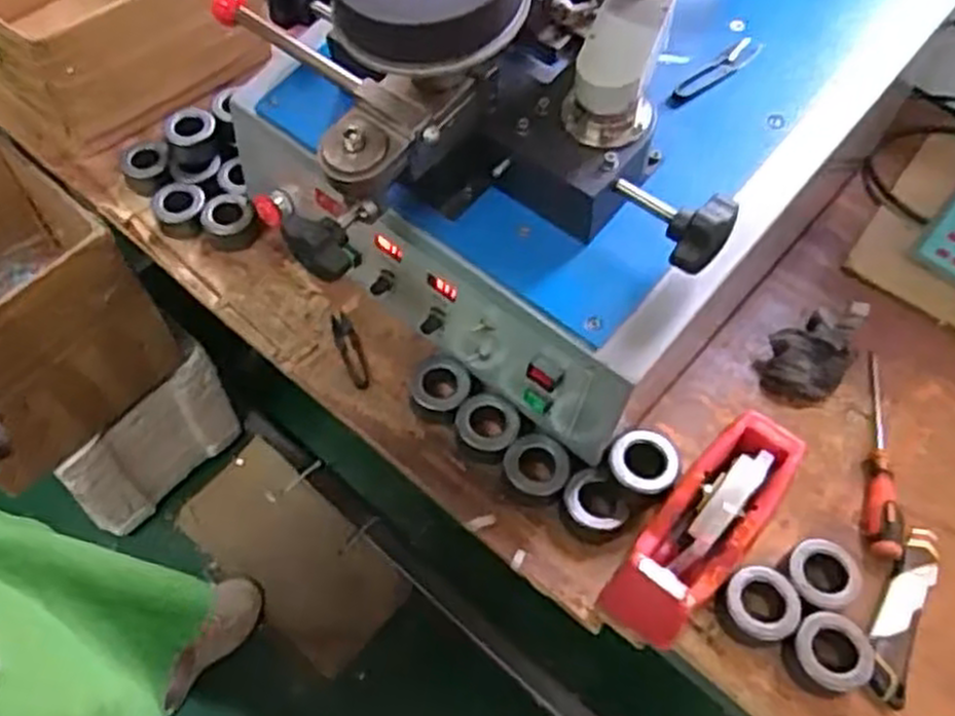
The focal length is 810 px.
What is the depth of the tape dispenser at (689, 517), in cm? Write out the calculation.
Edges: (781, 428), (621, 635)
Actual size across the view ≈ 22.9 cm
Apparent size = sqrt((781 - 621)^2 + (635 - 428)^2) = 262 px
Distance from the camera = focal length * actual size / apparent size = 810 * 22.9 / 262 = 70.8 cm
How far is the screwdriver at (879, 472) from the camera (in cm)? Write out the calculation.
Edges: (877, 362), (877, 558)
Actual size across the view ≈ 18.9 cm
Apparent size = 558 - 362 = 196 px
Distance from the camera = focal length * actual size / apparent size = 810 * 18.9 / 196 = 78.1 cm
